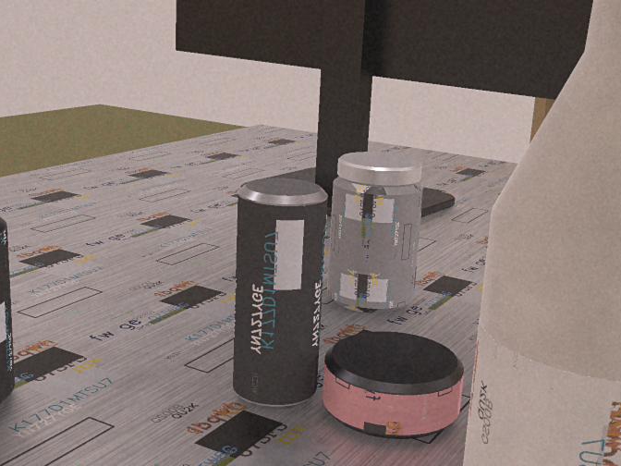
<question>Can you tell me which is farther away, the monitor at (392, 48) or the can at (392, 385)?</question>
<answer>the monitor</answer>
<question>Does point (341, 128) or the jar at (374, 231) sit farther from the camera?</question>
<answer>point (341, 128)</answer>
<question>How far does point (336, 63) lie from the point of view of this shot?</question>
<answer>995 millimeters</answer>
<question>camera to point (393, 413) distance pls</question>
<answer>501 millimeters</answer>
<question>how far away is point (534, 433) from the camera in this shot</question>
<answer>260 millimeters</answer>
<question>What distance is point (196, 396) from the camera at?</question>
<answer>550 millimeters</answer>
<question>Please tell me the depth of point (432, 195) as seen from the camera.</question>
<answer>1054 millimeters</answer>
<question>From the viewpoint of this shot, is point (509, 280) under 100 millimeters away? (yes/no)</question>
<answer>no</answer>
